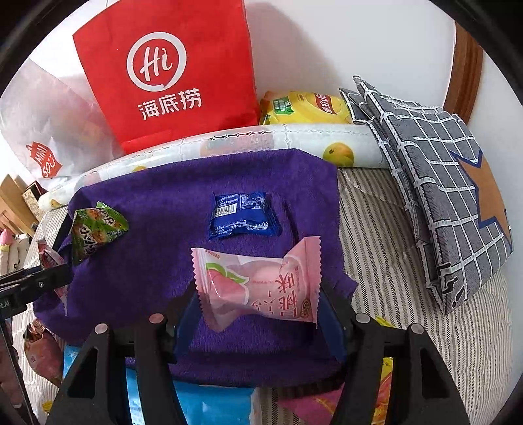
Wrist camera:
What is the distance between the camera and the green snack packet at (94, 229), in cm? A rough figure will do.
It's 17 cm away.
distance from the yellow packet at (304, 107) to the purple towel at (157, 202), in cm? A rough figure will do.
Roughly 24 cm.
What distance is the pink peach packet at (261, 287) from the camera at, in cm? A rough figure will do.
Close to 9 cm.
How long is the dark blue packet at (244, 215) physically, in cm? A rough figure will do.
Roughly 6 cm at its longest.
